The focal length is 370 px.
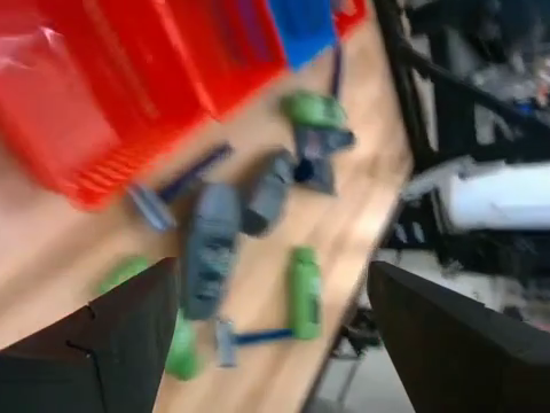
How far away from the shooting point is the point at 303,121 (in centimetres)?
38.1

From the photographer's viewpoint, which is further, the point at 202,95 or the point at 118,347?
the point at 202,95

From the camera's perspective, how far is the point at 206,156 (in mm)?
291

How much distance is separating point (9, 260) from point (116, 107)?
0.110m

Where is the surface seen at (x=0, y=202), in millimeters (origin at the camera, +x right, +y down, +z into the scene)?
(-143, -2, 179)

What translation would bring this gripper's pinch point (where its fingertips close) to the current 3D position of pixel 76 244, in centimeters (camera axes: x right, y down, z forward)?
(-11.7, 0.2, 9.8)

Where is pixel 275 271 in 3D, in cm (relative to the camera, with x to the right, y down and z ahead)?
(0.0, 6.3, 36.5)

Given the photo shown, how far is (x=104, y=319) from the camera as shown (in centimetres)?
6.5

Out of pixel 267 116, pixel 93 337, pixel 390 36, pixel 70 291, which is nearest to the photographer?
pixel 93 337

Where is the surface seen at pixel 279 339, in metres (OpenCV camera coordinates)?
(0.003, 0.129, 0.361)

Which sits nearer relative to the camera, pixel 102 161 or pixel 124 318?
pixel 124 318

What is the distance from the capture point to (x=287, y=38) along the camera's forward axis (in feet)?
1.075

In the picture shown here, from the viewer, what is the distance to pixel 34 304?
0.624 feet

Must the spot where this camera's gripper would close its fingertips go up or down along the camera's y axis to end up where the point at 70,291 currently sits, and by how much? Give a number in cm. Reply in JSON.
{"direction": "down", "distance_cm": 3.0}

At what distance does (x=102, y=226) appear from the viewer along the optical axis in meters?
0.222

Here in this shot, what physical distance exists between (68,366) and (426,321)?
6.9cm

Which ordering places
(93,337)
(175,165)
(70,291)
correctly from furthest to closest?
(175,165) → (70,291) → (93,337)

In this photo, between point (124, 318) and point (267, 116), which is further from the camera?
point (267, 116)

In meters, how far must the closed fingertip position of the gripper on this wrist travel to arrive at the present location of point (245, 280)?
0.230

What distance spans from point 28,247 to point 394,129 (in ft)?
1.784

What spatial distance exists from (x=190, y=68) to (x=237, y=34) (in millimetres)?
101

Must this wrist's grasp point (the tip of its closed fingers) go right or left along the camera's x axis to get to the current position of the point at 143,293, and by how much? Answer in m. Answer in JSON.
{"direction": "left", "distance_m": 0.028}

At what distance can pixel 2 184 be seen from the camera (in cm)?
18.1

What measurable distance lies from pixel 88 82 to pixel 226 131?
0.387 feet

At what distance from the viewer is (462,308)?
0.254 ft

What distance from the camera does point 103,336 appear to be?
59 mm

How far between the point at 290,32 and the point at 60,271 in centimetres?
26.6
